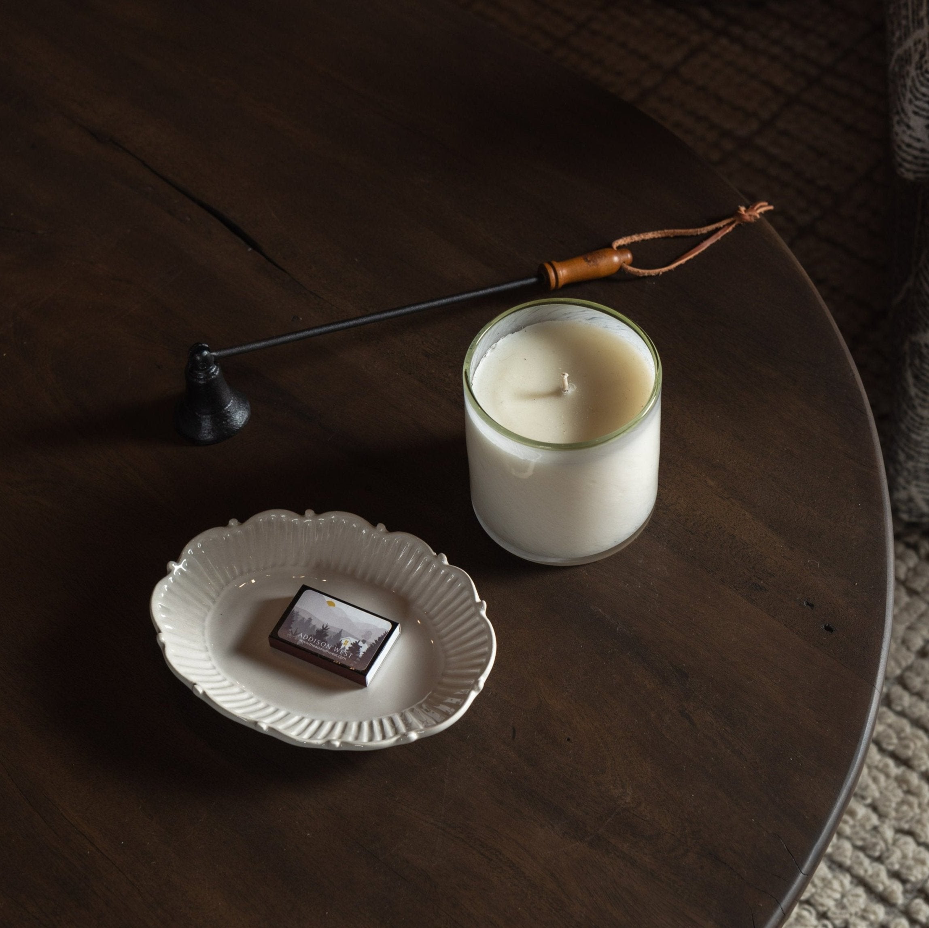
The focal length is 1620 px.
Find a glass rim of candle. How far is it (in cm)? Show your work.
Position in the image: (569, 444)
Opposite edges: (462, 377), (660, 375)
Apparent size = √((660 − 462)² + (377 − 375)²) = 198 px
Physical size ≈ 9.1 cm
Distance = focal length × physical size / apparent size = 1620 × 9.1 / 198 = 74.5 cm
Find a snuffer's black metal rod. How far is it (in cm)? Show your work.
Position in the image: (375, 318)
Opposite edges: (214, 354), (540, 279)
Apparent size = √((540 − 214)² + (354 − 279)²) = 335 px
Physical size ≈ 18.2 cm
Distance = focal length × physical size / apparent size = 1620 × 18.2 / 335 = 88.0 cm
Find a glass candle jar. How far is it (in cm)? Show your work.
Position in the image: (558, 472)
Opposite edges: (562, 563), (564, 300)
Apparent size = √((564 − 562)² + (563 − 300)²) = 263 px
Physical size ≈ 12.6 cm
Distance = focal length × physical size / apparent size = 1620 × 12.6 / 263 = 77.6 cm
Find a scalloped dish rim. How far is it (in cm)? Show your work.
Position in the image: (271, 727)
Opposite edges: (157, 582), (483, 685)
Apparent size = √((483 − 157)² + (685 − 582)²) = 342 px
Physical size ≈ 16.2 cm
Distance = focal length × physical size / apparent size = 1620 × 16.2 / 342 = 76.7 cm
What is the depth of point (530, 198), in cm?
97.4
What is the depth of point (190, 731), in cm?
77.2
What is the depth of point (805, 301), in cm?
91.4
